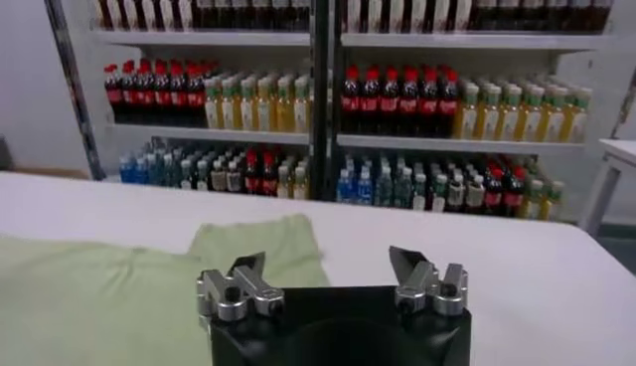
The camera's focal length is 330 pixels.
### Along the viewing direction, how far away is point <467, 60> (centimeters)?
137.0 cm

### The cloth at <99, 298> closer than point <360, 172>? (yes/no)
yes

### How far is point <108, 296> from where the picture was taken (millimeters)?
369 mm

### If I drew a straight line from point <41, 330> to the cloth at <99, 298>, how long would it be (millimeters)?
54 mm

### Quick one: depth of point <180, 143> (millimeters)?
1563 mm

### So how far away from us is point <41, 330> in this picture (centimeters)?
32.5 cm

